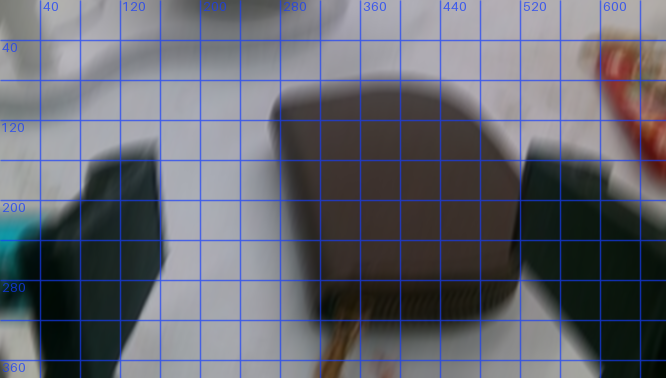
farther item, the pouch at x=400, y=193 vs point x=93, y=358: the pouch at x=400, y=193
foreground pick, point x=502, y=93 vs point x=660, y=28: point x=502, y=93
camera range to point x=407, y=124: 21.2 cm
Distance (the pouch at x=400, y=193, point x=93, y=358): 12.8 cm
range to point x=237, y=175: 22.5 cm
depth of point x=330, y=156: 19.6 cm
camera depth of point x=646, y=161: 24.3 cm
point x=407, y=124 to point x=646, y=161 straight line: 11.9 cm
